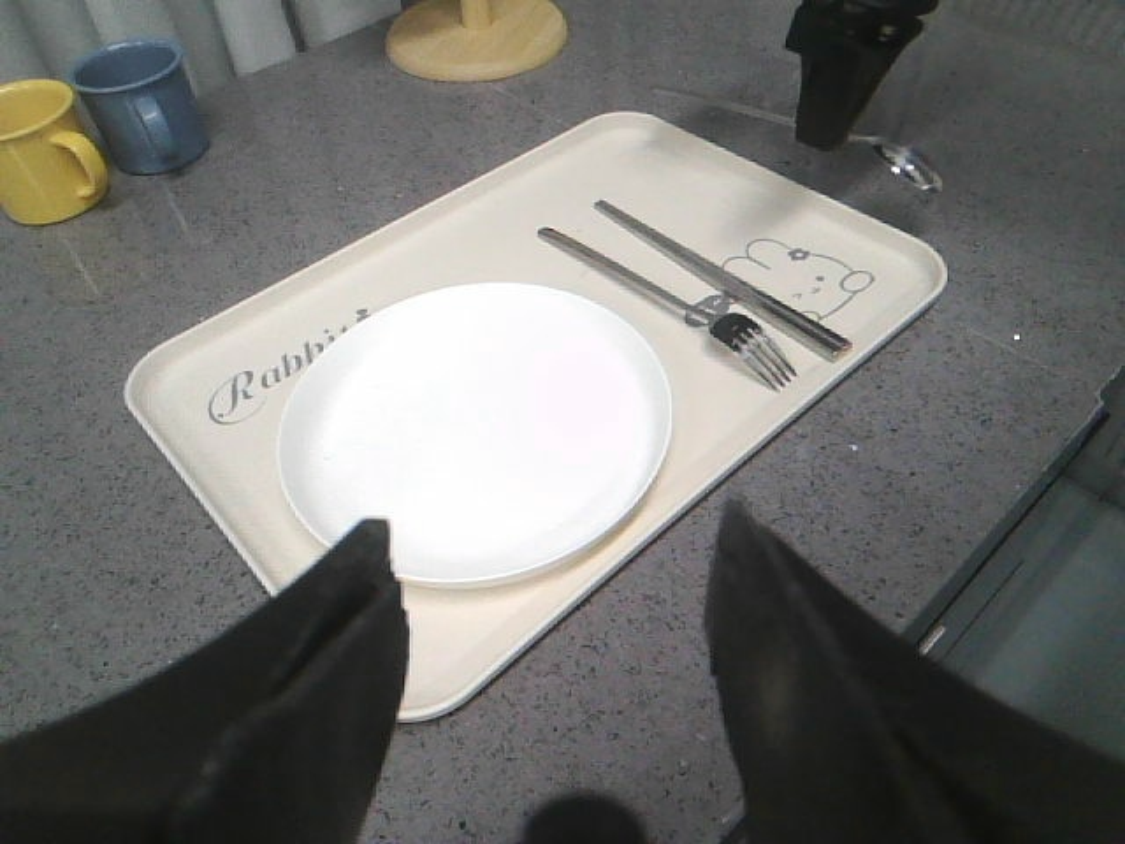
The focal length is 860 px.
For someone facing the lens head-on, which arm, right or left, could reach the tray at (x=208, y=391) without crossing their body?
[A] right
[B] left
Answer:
A
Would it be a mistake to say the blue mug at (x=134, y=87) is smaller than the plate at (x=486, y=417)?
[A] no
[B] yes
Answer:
A
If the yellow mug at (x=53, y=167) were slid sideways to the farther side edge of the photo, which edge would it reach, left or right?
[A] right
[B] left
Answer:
A
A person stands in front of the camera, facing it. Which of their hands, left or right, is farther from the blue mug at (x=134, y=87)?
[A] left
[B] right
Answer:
A
